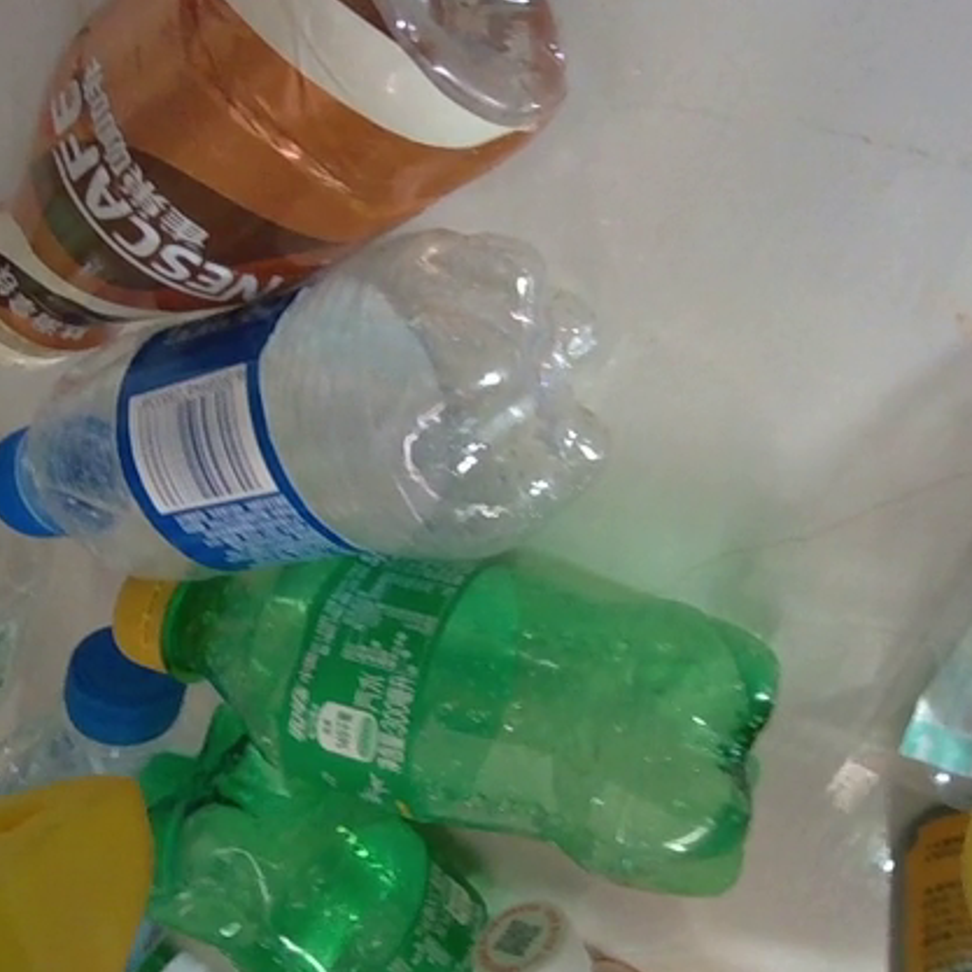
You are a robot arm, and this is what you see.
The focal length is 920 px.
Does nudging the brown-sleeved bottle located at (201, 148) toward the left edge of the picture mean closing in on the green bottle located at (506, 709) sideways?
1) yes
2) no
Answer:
2
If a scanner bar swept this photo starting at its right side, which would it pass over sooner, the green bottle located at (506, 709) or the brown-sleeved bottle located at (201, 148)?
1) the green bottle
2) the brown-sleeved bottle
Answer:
1
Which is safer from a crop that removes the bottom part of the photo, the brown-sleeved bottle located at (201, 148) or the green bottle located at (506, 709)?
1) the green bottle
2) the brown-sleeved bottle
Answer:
2
